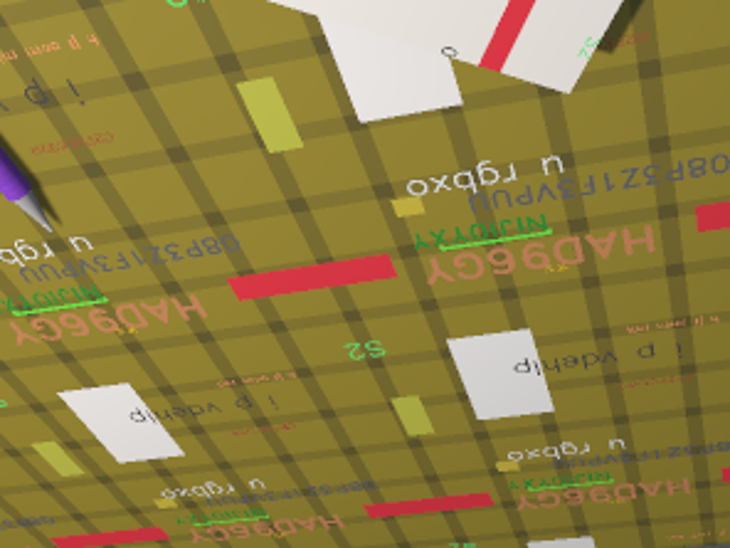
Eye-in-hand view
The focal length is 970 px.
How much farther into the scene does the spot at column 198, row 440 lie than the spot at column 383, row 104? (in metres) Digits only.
0.200

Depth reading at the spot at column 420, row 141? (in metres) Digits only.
0.398

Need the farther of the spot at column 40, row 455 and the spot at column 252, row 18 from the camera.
spot at column 40, row 455

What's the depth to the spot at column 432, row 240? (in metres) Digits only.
0.442

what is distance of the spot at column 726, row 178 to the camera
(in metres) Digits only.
0.399

